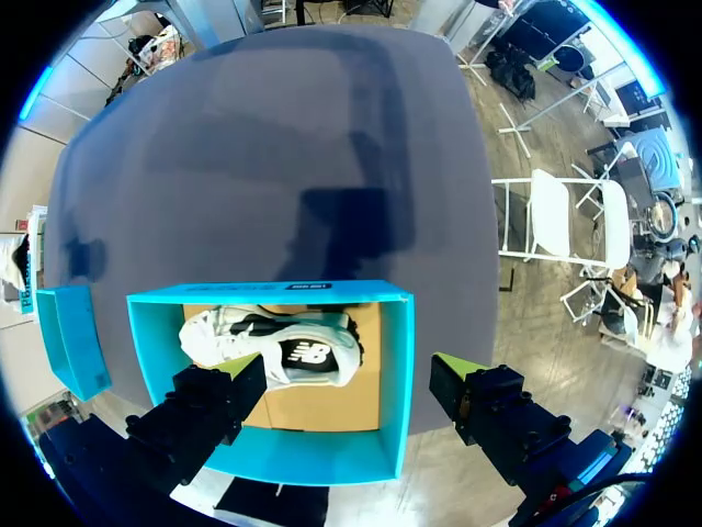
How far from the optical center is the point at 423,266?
37.0cm

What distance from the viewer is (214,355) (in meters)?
0.270

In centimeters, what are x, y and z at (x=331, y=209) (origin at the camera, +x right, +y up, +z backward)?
(-2.8, 9.4, -35.8)

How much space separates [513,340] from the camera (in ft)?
4.059

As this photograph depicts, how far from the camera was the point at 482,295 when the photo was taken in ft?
1.249

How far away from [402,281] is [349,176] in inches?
7.55

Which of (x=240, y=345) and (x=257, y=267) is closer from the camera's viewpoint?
(x=240, y=345)

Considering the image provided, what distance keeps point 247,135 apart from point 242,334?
338 millimetres

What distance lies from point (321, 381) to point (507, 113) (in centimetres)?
201.6

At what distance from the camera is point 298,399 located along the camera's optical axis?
0.361 meters

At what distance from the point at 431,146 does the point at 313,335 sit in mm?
373

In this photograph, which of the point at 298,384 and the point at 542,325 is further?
the point at 542,325

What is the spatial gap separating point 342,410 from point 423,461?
1562mm

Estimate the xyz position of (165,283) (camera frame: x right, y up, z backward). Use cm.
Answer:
(-35.5, -2.9, -34.3)

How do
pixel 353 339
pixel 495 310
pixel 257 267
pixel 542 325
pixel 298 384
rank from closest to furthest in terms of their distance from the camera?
pixel 298 384 < pixel 353 339 < pixel 257 267 < pixel 495 310 < pixel 542 325

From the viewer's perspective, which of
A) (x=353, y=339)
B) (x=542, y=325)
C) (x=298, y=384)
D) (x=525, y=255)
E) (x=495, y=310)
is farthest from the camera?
(x=542, y=325)

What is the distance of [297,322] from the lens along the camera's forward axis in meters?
0.311

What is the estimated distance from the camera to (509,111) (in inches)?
46.42

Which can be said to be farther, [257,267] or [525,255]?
[525,255]

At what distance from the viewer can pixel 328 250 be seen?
0.360 meters

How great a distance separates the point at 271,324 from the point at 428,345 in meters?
0.264

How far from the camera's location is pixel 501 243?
3.836 feet

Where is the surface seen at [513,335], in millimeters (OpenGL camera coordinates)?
(1111, -449, -1235)
